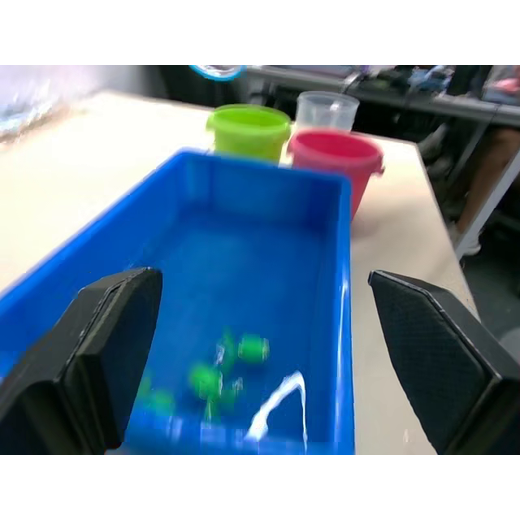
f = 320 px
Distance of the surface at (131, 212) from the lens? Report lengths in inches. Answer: Around 11.0 inches
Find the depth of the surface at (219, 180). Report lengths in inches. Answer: Around 14.4 inches
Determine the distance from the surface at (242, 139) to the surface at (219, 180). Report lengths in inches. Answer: Around 3.0 inches
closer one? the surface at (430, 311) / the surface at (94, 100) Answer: The surface at (430, 311)
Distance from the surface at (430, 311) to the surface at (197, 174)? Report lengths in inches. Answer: Around 13.2 inches
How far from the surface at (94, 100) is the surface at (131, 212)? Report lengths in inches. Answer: Around 28.2 inches
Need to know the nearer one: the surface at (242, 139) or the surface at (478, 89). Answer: The surface at (242, 139)
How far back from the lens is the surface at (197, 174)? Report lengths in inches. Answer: Around 14.5 inches
